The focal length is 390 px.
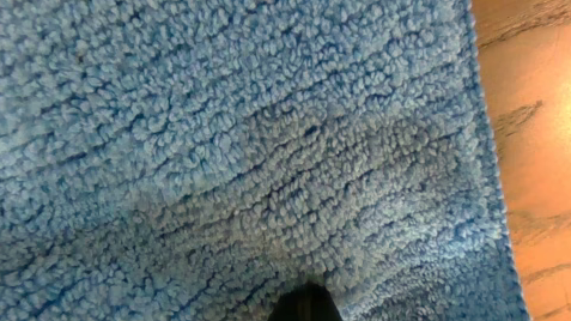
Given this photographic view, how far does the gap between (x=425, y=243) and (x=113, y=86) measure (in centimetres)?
7.1

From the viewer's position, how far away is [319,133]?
75 mm

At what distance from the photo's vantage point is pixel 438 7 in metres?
0.070

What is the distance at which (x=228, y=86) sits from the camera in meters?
0.068

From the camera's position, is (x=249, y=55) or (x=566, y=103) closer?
(x=249, y=55)

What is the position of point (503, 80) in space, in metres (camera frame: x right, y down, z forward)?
(0.049, -0.018, 0.085)

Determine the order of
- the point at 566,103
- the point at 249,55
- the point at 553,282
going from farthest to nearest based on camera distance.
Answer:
the point at 553,282
the point at 566,103
the point at 249,55

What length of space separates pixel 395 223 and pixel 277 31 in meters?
0.047

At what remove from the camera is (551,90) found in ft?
0.290

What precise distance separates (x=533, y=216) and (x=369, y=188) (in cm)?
5.6

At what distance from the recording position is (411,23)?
0.230 feet

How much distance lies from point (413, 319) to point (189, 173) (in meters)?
0.062

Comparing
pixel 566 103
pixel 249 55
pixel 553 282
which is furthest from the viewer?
pixel 553 282

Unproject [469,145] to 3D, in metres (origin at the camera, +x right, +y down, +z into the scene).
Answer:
(0.039, -0.003, 0.080)

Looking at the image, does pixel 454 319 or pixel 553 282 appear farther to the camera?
pixel 553 282

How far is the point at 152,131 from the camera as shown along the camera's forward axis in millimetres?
67

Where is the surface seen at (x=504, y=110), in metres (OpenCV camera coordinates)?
(0.051, -0.012, 0.088)

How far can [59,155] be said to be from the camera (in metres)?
0.065

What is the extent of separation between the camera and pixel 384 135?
7.7 centimetres

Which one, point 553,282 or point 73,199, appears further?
point 553,282

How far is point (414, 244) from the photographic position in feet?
0.281

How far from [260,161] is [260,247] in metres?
0.018

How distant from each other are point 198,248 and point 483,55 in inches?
2.84
